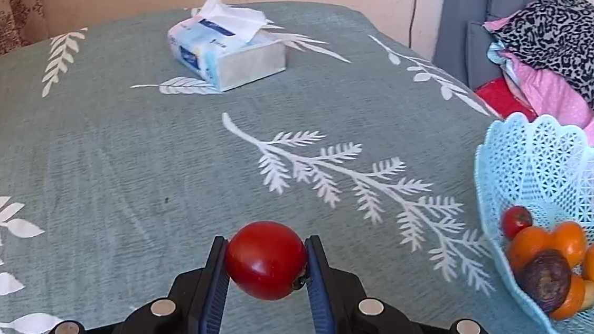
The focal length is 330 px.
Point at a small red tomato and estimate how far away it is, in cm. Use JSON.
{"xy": [265, 256], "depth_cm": 10.5}
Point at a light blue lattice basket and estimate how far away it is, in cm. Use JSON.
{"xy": [540, 165], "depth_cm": 22.1}
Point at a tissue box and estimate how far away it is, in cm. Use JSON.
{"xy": [227, 61], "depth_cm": 31.7}
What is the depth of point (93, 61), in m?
0.387
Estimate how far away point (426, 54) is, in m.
1.439
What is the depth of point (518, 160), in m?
0.224
